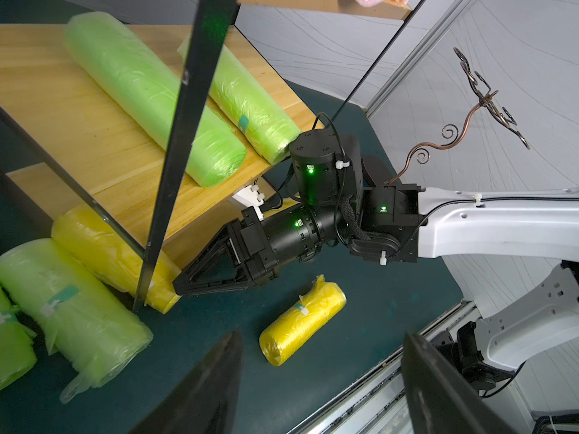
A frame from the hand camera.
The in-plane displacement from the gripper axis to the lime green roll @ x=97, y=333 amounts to 206 mm left and 106 mm down.
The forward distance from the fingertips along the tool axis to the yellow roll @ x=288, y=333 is 156 mm.
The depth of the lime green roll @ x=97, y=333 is 221 mm.
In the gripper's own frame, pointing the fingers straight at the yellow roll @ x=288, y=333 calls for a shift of 47 mm left and 195 mm down.
